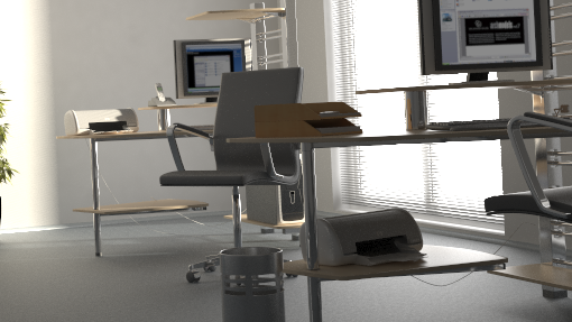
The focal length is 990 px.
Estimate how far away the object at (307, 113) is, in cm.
355.6
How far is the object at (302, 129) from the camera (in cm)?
355.6
